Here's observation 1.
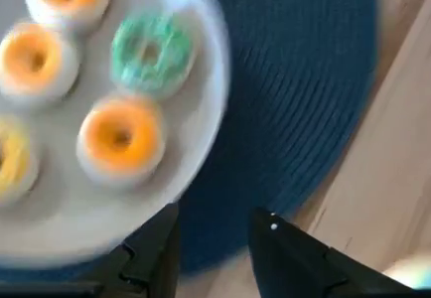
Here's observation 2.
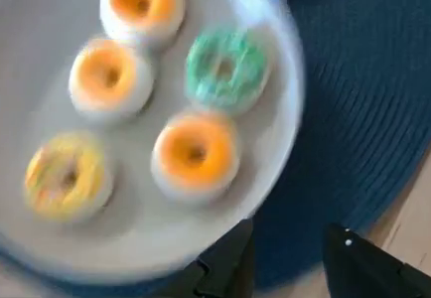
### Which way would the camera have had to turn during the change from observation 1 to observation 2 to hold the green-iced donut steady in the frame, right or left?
right

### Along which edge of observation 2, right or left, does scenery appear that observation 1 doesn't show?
left

